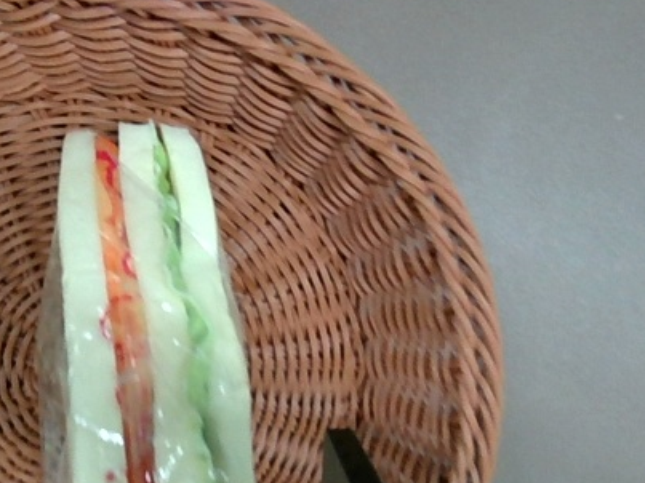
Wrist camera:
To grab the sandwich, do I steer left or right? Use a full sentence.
The lateral correction needed for the sandwich is to the left.
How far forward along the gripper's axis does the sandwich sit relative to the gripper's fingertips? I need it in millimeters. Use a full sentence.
To be level with the sandwich, the gripper must still advance 8 mm.
